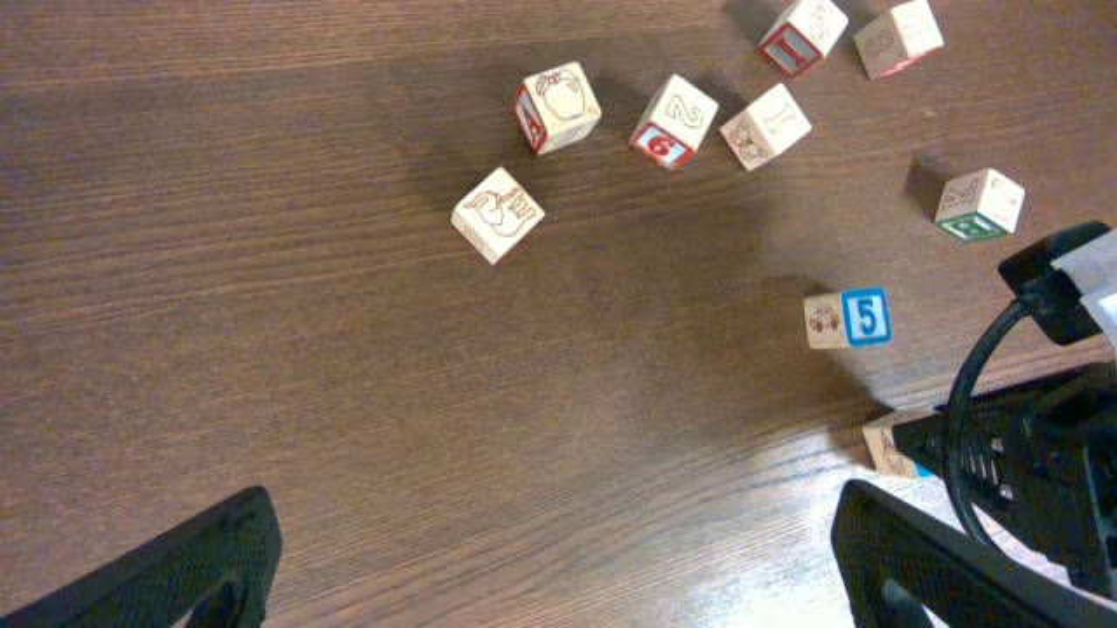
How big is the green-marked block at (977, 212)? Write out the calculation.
Physical size ≈ 4.5 cm
Endpoints: (970, 241), (990, 169)
Size in pixels = sqrt((990 - 970)^2 + (241 - 169)^2) = 75 px
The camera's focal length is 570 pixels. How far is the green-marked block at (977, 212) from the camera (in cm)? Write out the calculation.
Distance = focal length * physical size / size in pixels = 570 * 4.5 / 75 = 34.2 cm
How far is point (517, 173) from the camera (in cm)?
29.8
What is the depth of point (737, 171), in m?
0.332
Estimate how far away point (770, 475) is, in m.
0.318
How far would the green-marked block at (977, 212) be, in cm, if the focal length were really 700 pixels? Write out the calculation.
Distance = focal length * physical size / size in pixels = 700 * 4.5 / 75 = 42.0 cm
